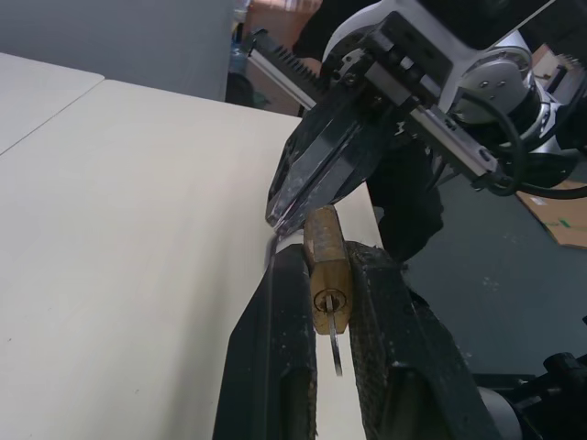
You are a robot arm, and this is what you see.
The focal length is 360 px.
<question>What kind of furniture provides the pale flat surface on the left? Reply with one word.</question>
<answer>Table</answer>
<question>Does the camera see the point at (327,269) at a greater distance than point (482,168)? Return a boolean.</question>
<answer>false</answer>
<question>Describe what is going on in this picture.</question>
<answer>A dark two-fingered gripper is holding a tool with a worn wooden handle and a thin metal tip pointing toward the camera. Behind it is a pale, flat work surface, with another robotic arm or gripper and some cables at the upper right. A grey floor shows beyond the edge of the surface.</answer>
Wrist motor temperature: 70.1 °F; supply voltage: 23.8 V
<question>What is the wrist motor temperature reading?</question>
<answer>70.1 °F</answer>
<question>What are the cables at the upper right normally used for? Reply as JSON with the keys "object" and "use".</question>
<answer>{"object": "cables", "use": "carrying power or signals"}</answer>
